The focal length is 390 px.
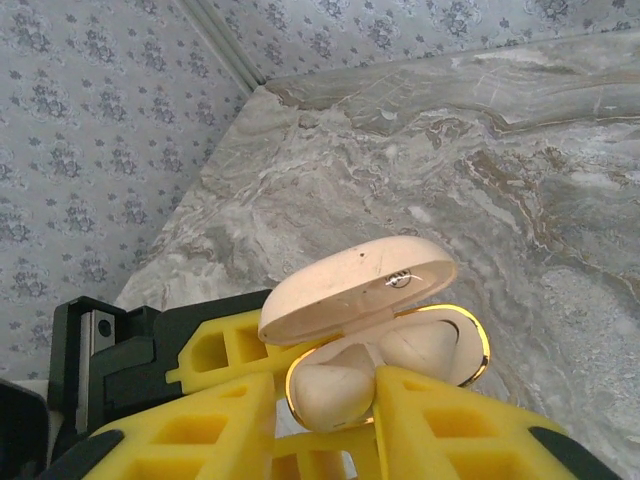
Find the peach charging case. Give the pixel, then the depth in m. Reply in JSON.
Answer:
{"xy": [360, 285], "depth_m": 0.090}

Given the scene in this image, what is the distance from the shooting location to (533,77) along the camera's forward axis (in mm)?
442

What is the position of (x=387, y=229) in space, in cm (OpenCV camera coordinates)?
(7.2, -1.2, 42.8)

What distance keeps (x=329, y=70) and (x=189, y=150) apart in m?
0.297

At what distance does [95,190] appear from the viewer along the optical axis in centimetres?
61.9

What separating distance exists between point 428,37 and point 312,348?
57.1cm

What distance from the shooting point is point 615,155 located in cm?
34.7

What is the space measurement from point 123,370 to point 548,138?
16.65 inches

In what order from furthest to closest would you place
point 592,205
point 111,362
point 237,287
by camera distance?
1. point 237,287
2. point 592,205
3. point 111,362

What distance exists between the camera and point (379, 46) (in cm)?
60.6

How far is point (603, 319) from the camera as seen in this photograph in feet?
0.939

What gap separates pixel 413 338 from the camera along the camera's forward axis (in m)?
0.096

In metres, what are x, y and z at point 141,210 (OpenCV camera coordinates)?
(-0.315, -0.053, 0.682)

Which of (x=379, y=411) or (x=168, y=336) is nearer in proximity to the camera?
(x=379, y=411)

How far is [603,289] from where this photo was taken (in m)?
0.296

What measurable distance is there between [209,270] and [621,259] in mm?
456

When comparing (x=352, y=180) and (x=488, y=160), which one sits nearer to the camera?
(x=488, y=160)

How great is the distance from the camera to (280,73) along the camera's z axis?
0.769 meters
